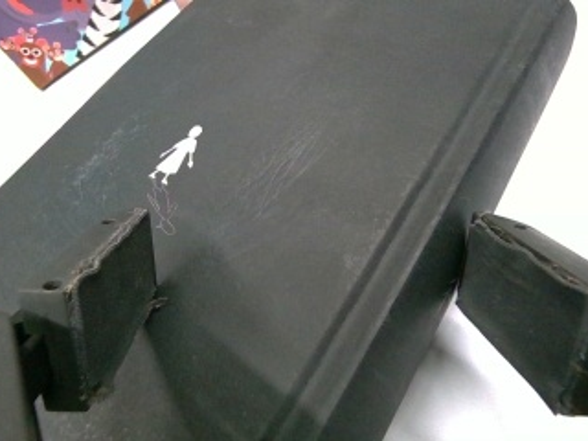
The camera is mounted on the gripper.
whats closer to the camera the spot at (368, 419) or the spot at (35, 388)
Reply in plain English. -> Pretty sure it's the spot at (35, 388).
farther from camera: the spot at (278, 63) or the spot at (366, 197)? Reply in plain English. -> The spot at (278, 63) is more distant.
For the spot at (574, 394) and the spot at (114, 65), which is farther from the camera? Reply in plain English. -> The more distant is the spot at (114, 65).
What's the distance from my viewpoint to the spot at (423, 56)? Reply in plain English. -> 12.0 cm.
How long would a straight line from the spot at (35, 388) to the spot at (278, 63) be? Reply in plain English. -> Roughly 13.4 cm in a straight line.
